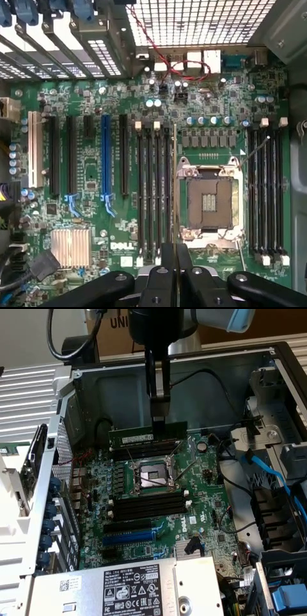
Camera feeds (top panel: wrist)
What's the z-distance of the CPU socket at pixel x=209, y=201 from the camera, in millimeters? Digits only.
285
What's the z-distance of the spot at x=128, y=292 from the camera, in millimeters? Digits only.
95
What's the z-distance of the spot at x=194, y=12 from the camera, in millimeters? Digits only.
197
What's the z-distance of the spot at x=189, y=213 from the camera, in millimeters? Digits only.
286
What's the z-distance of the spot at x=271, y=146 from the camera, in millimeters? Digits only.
281
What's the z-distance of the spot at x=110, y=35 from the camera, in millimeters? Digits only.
194
